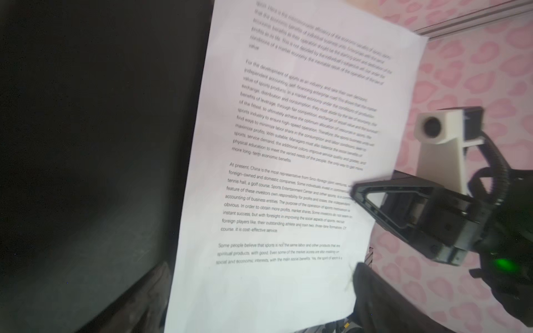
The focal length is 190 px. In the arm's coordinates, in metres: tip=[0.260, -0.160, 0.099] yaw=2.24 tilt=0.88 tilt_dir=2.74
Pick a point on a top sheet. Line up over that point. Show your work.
Top sheet: pixel (309, 70)
Where the gripper would land: (182, 227)
Gap right in the picture ≈ 0.101 m
Gap up in the picture ≈ 0.128 m
Picture right, in the arm's axes = (cos(yaw), sin(yaw)) = (cos(2.24), sin(2.24)) = (-0.620, 0.784)
Picture up, in the arm's axes = (-sin(yaw), cos(yaw)) = (-0.784, -0.620)
Move = gap right * picture right + gap up * picture up = 0.101 * (-0.620, 0.784) + 0.128 * (-0.784, -0.620) = (-0.163, 0.000) m
Target = tip + move = (0.260, -0.160) + (-0.163, 0.000) = (0.097, -0.160) m
Distance to move = sqrt((-0.163)^2 + 0.000^2) = 0.163 m
Lined up already (within 0.02 m)? 0.163 >= 0.02, so no
